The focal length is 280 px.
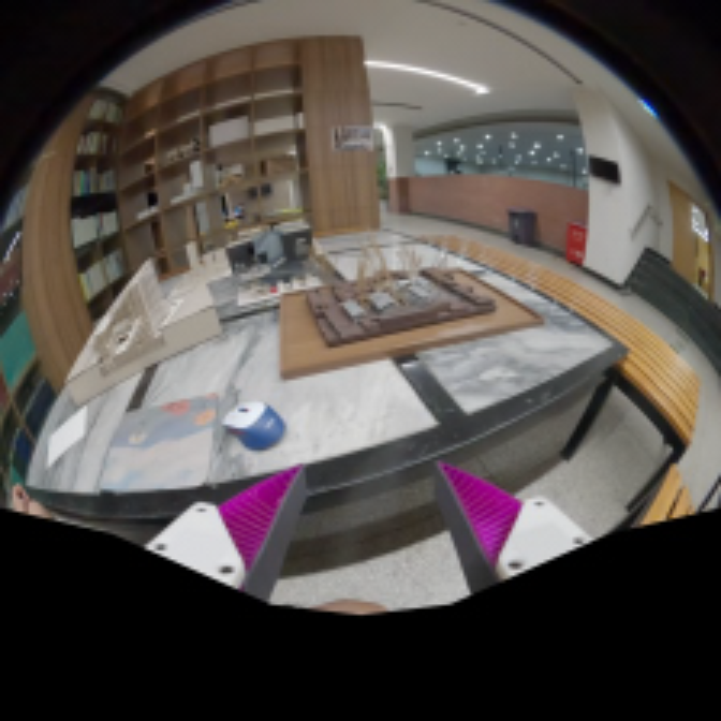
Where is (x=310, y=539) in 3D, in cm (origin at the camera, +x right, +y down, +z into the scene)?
(-13.4, 47.5, 62.8)

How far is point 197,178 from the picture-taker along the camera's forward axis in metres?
2.041

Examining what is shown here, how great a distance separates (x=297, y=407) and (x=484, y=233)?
16.323 ft

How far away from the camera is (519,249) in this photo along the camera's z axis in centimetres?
326.0

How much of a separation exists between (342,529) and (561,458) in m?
0.722

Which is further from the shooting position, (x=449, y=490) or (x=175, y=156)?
(x=175, y=156)

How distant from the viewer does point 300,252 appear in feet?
2.677

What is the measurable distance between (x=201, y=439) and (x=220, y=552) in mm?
386

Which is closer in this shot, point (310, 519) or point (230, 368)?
point (230, 368)

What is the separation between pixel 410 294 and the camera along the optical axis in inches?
26.39

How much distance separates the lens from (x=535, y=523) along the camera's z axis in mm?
76

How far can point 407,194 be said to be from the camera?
6258mm

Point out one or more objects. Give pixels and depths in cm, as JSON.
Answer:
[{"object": "grey marble-patterned table", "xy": [387, 394], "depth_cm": 44.6}, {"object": "large wooden tray-like model", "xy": [387, 307], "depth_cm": 61.6}]

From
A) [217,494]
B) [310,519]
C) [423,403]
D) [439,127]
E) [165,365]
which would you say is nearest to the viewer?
[217,494]

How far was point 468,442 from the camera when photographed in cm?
34.9

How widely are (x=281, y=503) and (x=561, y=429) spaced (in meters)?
1.045

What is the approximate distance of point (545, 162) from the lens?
313.1 centimetres

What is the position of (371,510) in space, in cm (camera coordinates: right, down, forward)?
(2.9, 41.2, 69.5)
